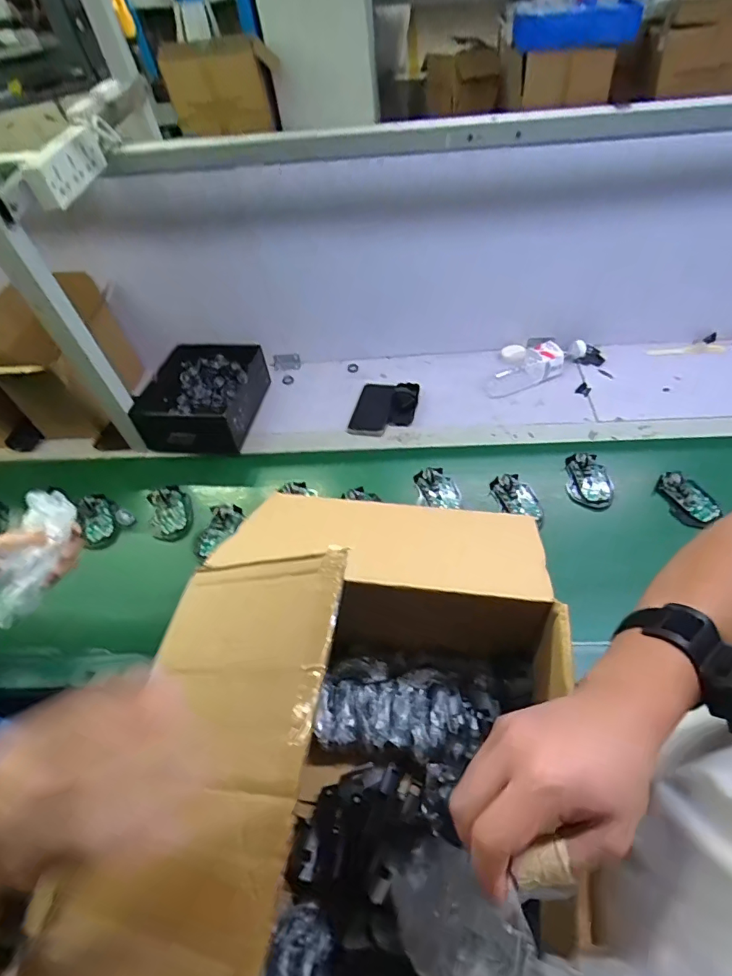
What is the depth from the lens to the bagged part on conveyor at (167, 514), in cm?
85.8
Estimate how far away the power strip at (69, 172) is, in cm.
71.7
